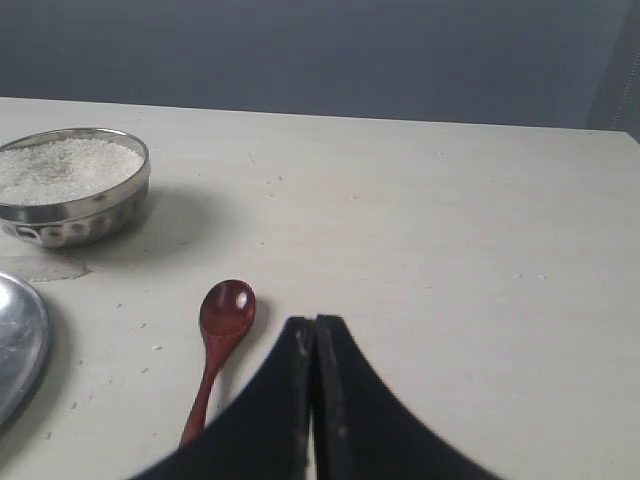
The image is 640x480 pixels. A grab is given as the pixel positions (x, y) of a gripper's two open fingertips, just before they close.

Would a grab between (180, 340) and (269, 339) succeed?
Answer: Yes

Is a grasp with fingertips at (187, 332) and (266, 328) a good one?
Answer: Yes

